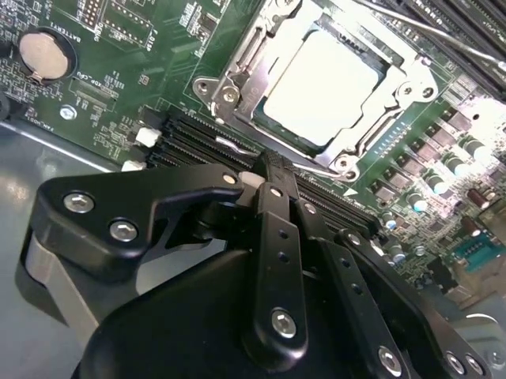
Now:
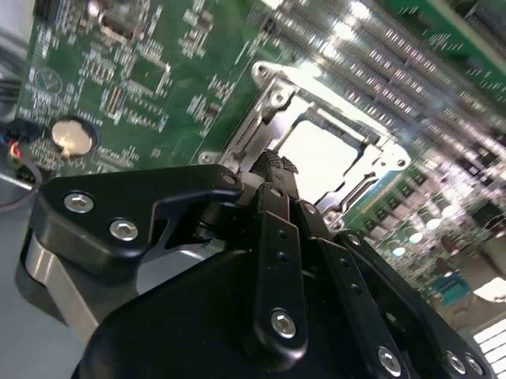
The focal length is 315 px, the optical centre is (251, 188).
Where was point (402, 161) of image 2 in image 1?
[430, 90]
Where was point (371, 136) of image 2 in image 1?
[394, 58]
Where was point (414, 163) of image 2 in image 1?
[443, 93]
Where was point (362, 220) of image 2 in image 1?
[380, 168]
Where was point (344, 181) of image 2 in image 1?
[362, 115]
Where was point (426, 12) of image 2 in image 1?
out of view
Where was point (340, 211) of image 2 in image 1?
[355, 154]
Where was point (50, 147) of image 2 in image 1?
[21, 72]
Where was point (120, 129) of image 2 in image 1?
[102, 47]
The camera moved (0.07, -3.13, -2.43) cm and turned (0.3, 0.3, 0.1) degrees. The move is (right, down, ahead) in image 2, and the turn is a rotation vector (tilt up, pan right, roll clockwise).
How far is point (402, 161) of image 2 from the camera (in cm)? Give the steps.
Same point in image 1: (430, 90)
Lens distortion: small
With the camera's turn undone = (430, 90) rotated by (-0.3, -0.3, -0.1) degrees = (427, 92)
Parallax in y = 92 - 161 = -69 px
Pixels from centre = 92 - 188 = -96 px
Depth = (focal length · move down - pixels from centre · move ahead) / parallax = (315 · (-3.13) - (-96) · (-2.43)) / (-69) = (-985.95 - 233.28) / (-69) = -1219.23 / (-69) = 17.7 cm
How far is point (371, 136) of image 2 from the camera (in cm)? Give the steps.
Same point in image 1: (394, 58)
Lens distortion: small
With the camera's turn undone = (394, 58) rotated by (-0.3, -0.3, -0.1) degrees = (391, 60)
Parallax in y = 60 - 136 = -76 px
Pixels from centre = 60 - 188 = -128 px
Depth = (focal length · move down - pixels from centre · move ahead) / parallax = (315 · (-3.13) - (-128) · (-2.43)) / (-76) = (-985.95 - 311.04) / (-76) = -1296.99 / (-76) = 17.1 cm
